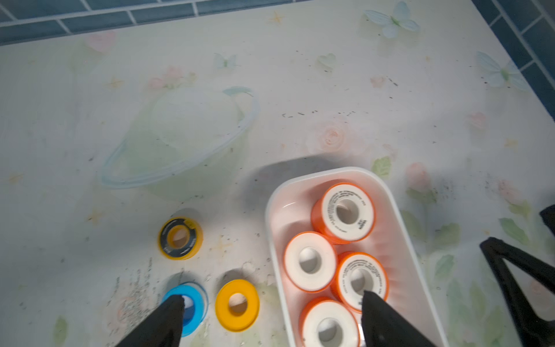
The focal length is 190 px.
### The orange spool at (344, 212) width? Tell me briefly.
From the image, the width of the orange spool at (344, 212) is estimated at 70 mm.

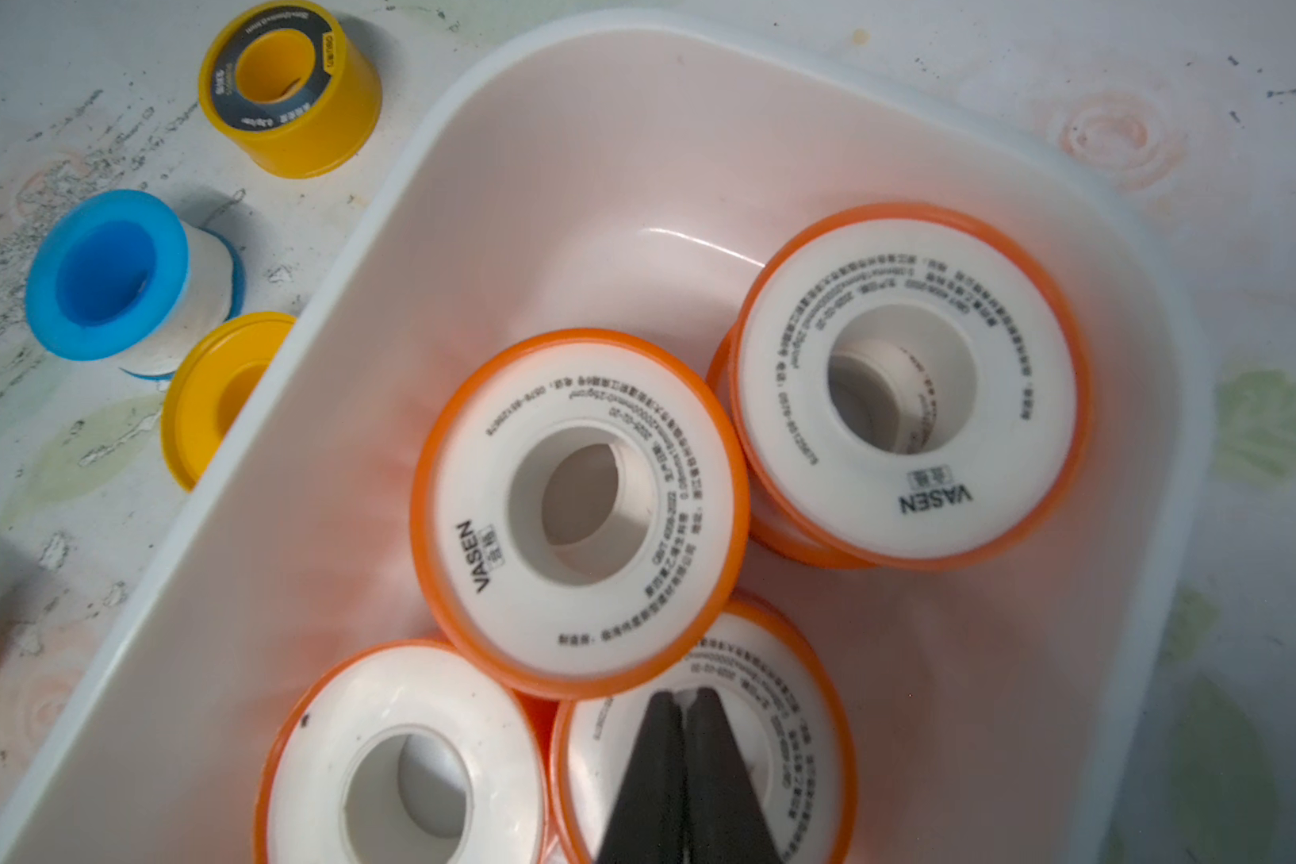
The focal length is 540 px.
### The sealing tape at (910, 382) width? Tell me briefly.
From the image, the width of the sealing tape at (910, 382) is estimated at 71 mm.

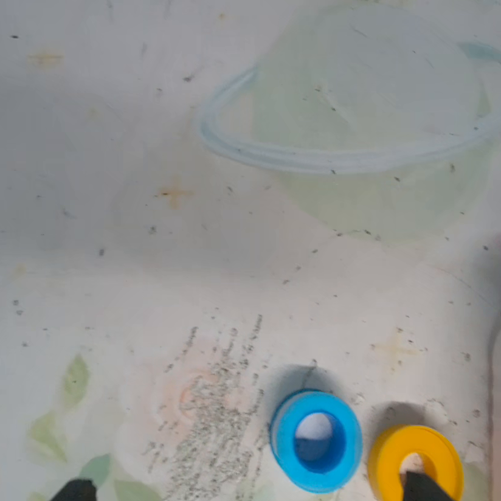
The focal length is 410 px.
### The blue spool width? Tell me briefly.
From the image, the width of the blue spool is estimated at 57 mm.

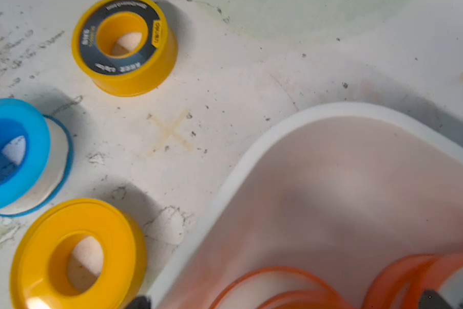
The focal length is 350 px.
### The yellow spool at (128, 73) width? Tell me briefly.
From the image, the width of the yellow spool at (128, 73) is estimated at 52 mm.

